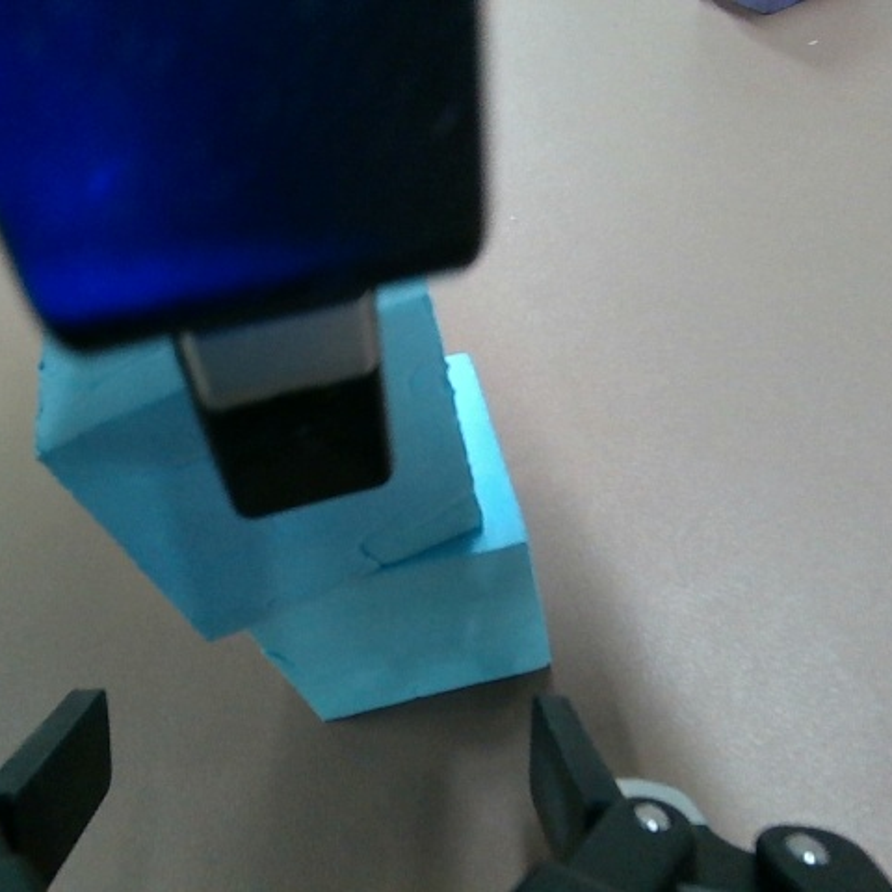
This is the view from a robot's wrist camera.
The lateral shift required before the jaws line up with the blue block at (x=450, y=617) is 2.8 cm to the right.
